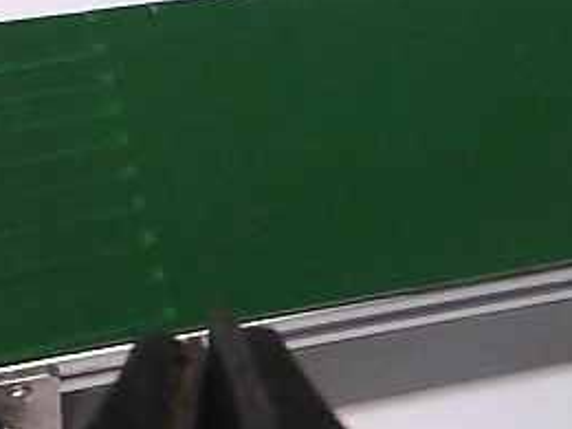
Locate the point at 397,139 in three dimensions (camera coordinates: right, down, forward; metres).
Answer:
(0.039, -0.027, 0.388)

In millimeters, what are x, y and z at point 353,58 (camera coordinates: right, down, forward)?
(25, -60, 411)

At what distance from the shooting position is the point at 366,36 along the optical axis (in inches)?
16.51

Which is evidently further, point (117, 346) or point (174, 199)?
point (174, 199)

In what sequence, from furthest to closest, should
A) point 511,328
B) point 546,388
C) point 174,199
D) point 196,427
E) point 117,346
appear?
point 546,388
point 511,328
point 174,199
point 117,346
point 196,427

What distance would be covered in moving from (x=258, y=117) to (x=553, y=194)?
105 millimetres

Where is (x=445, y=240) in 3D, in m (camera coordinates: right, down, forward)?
(0.053, 0.009, 0.364)

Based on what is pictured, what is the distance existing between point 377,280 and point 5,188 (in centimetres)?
12.8

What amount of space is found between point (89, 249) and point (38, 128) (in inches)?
2.20

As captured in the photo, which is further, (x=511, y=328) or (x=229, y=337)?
(x=511, y=328)

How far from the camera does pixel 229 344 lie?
11.1cm

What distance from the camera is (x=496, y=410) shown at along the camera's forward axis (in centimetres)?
40.8

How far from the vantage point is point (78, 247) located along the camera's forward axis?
1.140 ft

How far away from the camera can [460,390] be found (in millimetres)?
411

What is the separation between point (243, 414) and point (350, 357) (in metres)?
0.280

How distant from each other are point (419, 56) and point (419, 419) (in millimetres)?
135

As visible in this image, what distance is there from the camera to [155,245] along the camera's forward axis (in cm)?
35.1

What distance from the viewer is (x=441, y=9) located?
432 mm

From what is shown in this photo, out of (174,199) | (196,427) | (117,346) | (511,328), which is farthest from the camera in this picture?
(511,328)

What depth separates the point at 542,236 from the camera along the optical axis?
1.209ft

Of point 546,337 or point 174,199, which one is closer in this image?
point 174,199

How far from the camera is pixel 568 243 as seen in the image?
14.51 inches

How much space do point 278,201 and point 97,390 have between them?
0.283 ft
